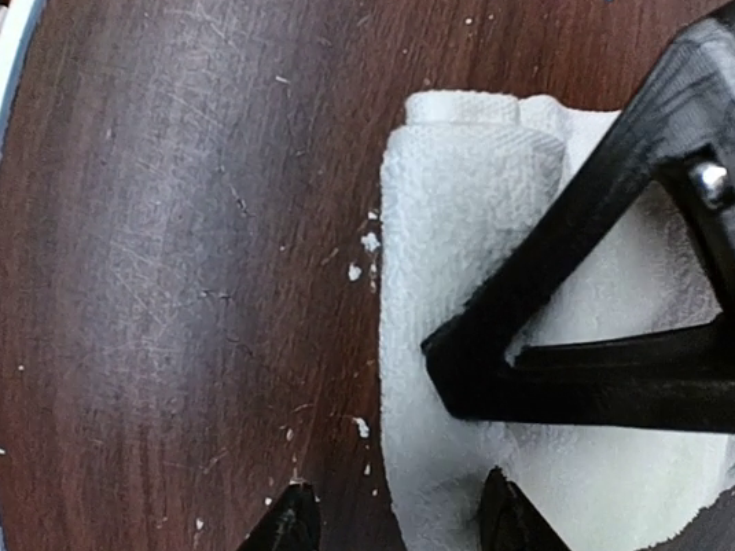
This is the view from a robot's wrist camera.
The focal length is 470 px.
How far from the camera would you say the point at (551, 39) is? 107mm
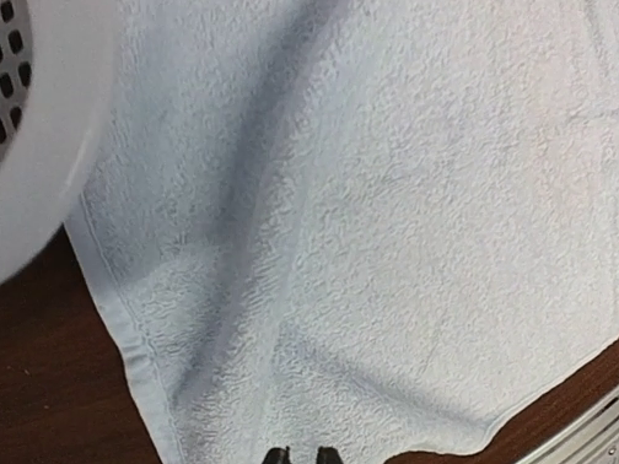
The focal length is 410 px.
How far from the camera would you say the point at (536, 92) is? 198mm
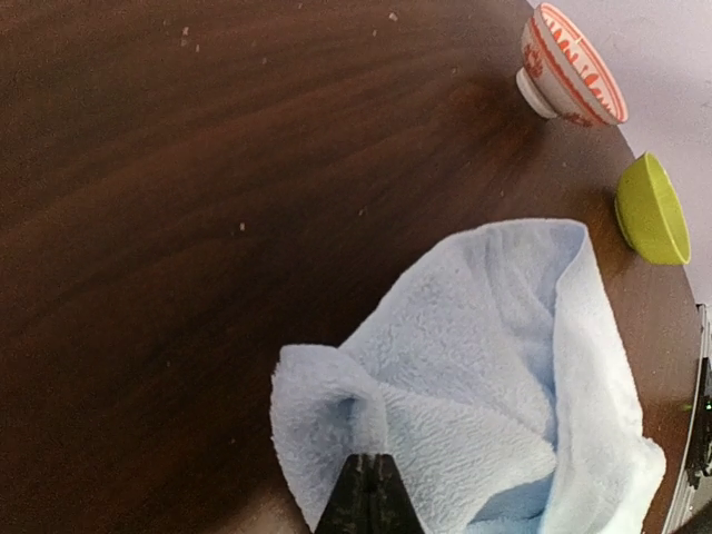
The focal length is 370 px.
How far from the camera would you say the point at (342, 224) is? 146mm
